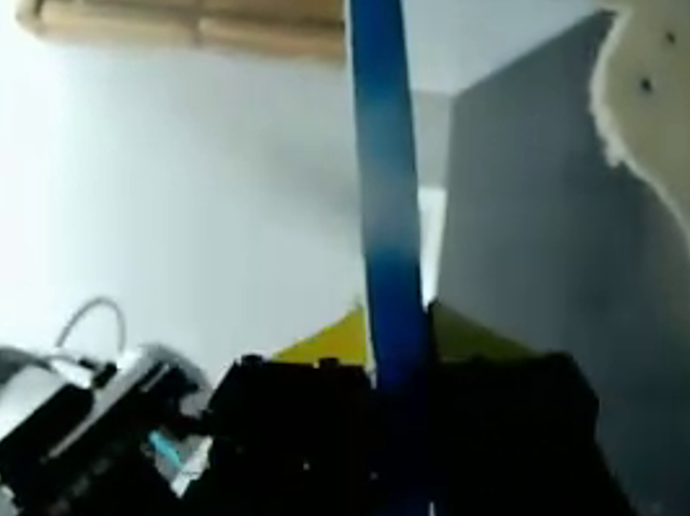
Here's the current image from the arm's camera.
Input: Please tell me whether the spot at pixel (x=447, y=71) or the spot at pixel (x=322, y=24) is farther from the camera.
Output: The spot at pixel (x=322, y=24).
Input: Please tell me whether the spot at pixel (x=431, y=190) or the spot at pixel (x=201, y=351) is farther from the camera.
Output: The spot at pixel (x=201, y=351).
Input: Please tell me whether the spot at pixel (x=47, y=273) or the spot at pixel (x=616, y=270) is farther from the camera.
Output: The spot at pixel (x=47, y=273).
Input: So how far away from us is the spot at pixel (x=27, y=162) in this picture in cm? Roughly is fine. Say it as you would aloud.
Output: One hundred forty-seven centimetres.
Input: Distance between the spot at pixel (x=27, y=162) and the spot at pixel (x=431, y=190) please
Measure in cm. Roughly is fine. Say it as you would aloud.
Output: One hundred twenty centimetres.
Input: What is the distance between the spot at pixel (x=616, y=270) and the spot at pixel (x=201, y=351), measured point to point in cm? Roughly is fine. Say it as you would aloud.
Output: One hundred forty-three centimetres.
